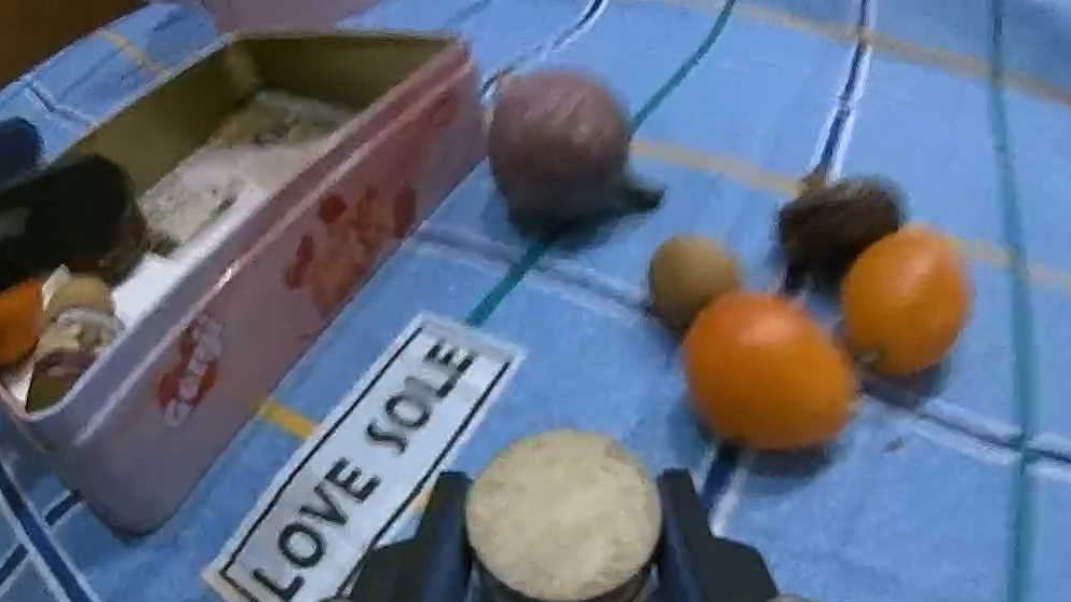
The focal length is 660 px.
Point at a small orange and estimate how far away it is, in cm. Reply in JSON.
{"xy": [767, 377], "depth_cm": 13.8}
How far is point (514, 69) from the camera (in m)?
0.308
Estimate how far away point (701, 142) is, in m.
0.248
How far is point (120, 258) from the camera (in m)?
0.216
